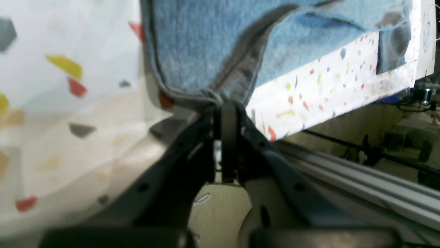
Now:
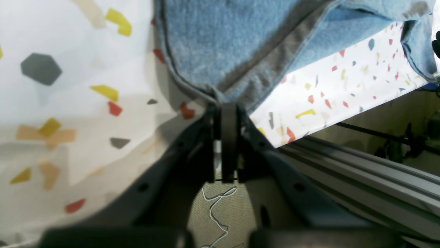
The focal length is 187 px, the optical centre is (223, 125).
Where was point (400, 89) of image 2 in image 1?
[365, 98]
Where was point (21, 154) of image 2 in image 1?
out of view
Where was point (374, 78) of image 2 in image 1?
[344, 85]
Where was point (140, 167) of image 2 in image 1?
[107, 161]
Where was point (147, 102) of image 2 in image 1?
[120, 84]
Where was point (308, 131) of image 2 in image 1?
[288, 131]
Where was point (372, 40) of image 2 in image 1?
[343, 49]
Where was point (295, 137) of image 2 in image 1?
[276, 136]
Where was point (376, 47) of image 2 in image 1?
[347, 57]
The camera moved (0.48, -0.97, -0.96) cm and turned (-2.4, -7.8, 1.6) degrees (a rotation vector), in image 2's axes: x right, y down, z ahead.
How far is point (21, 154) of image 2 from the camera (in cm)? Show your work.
Match in image 1: out of view, so can't triangulate
Depth by eye ≈ 8.6 cm
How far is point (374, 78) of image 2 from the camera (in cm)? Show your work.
Match in image 1: (344, 85)
Lens distortion: small
Corrected for the turn = (344, 85) rotated by (2.4, 7.8, -1.6) degrees = (384, 68)
Parallax in x = 384 - 374 = 10 px
Pixels from centre = 384 - 223 = 161 px
Depth = (focal length × move right - pixels from centre × move ahead) / parallax = (187 × 0.48 - 161 × (-0.96)) / 10 = (89.76 - (-154.56)) / 10 = 244.32 / 10 = 24.4 cm
